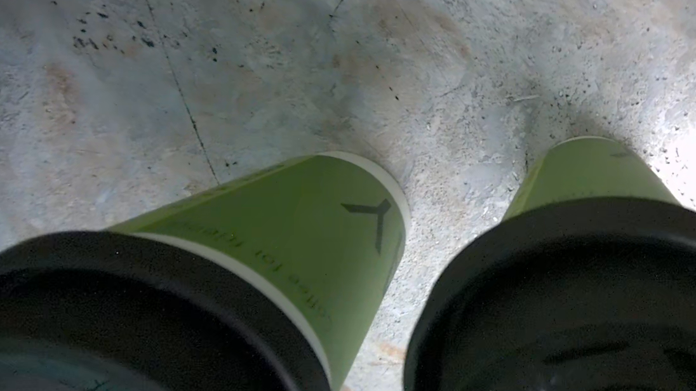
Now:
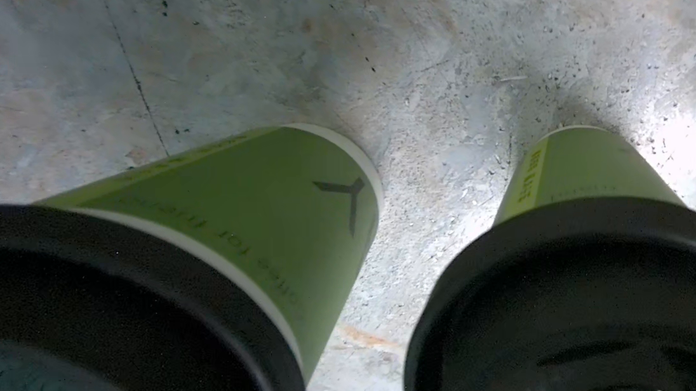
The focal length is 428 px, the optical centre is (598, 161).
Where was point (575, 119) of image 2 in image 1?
[587, 133]
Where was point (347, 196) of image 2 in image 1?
[374, 216]
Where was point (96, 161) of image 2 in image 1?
[160, 195]
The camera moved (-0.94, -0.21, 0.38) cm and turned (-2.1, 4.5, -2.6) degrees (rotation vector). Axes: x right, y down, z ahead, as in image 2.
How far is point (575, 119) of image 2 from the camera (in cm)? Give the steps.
Same point in image 1: (587, 133)
Lens distortion: small
With the camera's turn undone = (587, 133) rotated by (2.1, -4.5, 2.6) degrees = (555, 116)
Disparity in x = 555 - 575 = -20 px
Pixels from centre = 555 - 598 = -43 px
Depth = (focal length * move right - pixels from centre * move ahead) / disparity = (428 * (-0.94) - (-43) * 0.38) / (-20) = (-402.32 - (-16.34)) / (-20) = -385.98 / (-20) = 19.3 cm
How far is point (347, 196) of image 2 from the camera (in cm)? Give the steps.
Same point in image 1: (374, 216)
Lens distortion: small
With the camera's turn undone = (374, 216) rotated by (2.1, -4.5, 2.6) degrees = (328, 191)
Disparity in x = 328 - 347 = -19 px
Pixels from centre = 328 - 598 = -270 px
Depth = (focal length * move right - pixels from centre * move ahead) / disparity = (428 * (-0.94) - (-270) * 0.38) / (-19) = (-402.32 - (-102.6)) / (-19) = -299.72 / (-19) = 15.8 cm
